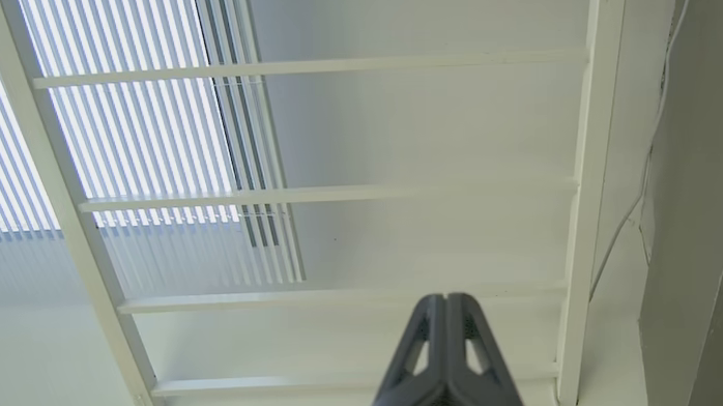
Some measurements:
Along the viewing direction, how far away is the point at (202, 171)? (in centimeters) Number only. 93.0
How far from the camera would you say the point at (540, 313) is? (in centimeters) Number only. 100.1
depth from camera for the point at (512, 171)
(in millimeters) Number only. 1026
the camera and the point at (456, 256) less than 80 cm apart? no
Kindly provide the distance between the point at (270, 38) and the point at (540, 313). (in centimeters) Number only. 74.1
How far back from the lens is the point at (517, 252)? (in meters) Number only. 1.059
